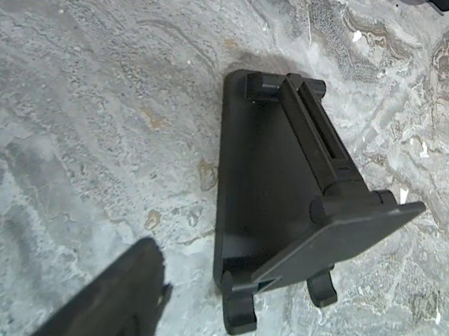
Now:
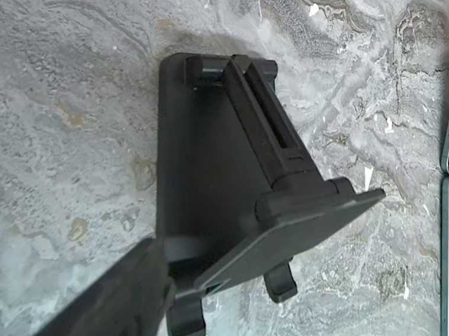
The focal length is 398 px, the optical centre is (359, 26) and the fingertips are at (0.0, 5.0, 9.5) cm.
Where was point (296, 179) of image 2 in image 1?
[346, 187]
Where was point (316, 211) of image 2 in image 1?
[366, 215]
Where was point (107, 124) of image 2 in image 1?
[180, 129]
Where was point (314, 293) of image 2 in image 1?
[351, 306]
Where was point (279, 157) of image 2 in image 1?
[329, 166]
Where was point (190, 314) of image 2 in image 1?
[243, 308]
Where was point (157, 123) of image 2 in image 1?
[220, 131]
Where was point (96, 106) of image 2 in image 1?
[171, 113]
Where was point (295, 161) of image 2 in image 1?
[344, 171]
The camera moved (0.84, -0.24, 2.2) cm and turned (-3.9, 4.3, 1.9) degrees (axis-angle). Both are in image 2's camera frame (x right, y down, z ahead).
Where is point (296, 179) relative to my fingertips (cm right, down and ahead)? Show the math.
Same point in image 1: (346, 187)
Lens distortion: small
Without the rotation = (346, 187) rotated by (3.9, -4.3, -1.9) degrees = (321, 158)
Shift in x = 321 - 296 = 25 px
Pixels from centre = 321 - 359 = -38 px
Depth = (focal length · move right - pixels from centre · move ahead) / shift = (398 · 0.84 - (-38) · 2.2) / 25 = (334.32 - (-83.6)) / 25 = 417.92 / 25 = 16.7 cm
Right of the camera ≈ -2.6 cm
Down from the camera ≈ 6.0 cm
Offset = (right, down, depth) - fingertips = (-2.6, 6.0, 16.7) - (0.0, 5.0, 9.5) = (-2.6, 1.0, 7.2) cm
Between the fingers? no
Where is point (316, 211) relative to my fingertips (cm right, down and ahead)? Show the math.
Same point in image 1: (366, 215)
Lens distortion: small
Without the rotation = (366, 215) rotated by (3.9, -4.3, -1.9) degrees = (342, 183)
Shift in y = 183 - 211 = -28 px
Pixels from centre = 183 - 26 = 157 px
Depth = (focal length · move down - pixels from centre · move ahead) / shift = (398 · (-0.24) - 157 · 2.2) / (-28) = (-95.52 - 345.4) / (-28) = -440.92 / (-28) = 15.7 cm
Right of the camera ≈ -1.7 cm
Down from the camera ≈ 6.9 cm
Offset = (right, down, depth) - fingertips = (-1.7, 6.9, 15.7) - (0.0, 5.0, 9.5) = (-1.7, 1.9, 6.2) cm
Between the fingers? no
